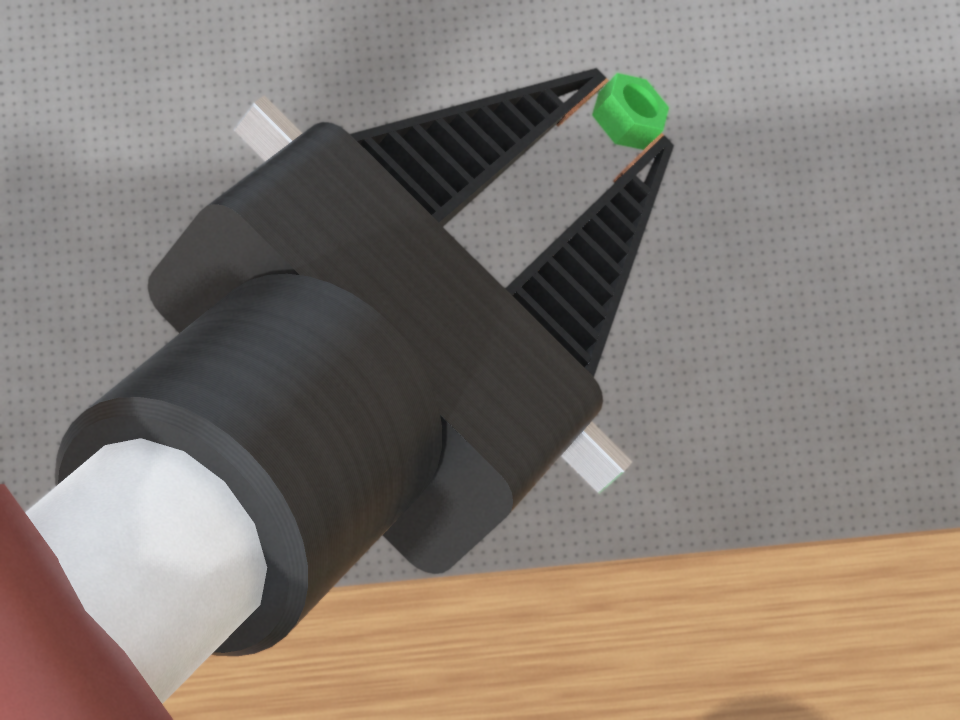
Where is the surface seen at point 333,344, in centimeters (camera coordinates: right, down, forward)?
(-3.3, -0.3, 53.6)

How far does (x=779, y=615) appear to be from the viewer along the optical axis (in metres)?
0.90

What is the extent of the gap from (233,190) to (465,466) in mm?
86

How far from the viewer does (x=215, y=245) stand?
1.861 feet

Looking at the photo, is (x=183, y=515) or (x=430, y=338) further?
(x=430, y=338)

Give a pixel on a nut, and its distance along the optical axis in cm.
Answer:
(630, 111), 69.6 cm

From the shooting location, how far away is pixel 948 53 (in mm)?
1874

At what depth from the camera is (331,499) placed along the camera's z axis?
517 millimetres

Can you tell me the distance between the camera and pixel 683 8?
1883mm

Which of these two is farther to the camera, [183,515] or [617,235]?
[617,235]

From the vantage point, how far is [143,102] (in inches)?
73.78

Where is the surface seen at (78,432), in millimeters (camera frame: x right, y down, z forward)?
(-88, 16, 522)

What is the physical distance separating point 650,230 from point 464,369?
1291mm

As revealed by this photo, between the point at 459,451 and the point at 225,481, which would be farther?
the point at 459,451

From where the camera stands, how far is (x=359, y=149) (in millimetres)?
595

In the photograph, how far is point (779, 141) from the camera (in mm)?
1863

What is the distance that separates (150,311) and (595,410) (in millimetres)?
1282

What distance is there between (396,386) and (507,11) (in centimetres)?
137.2
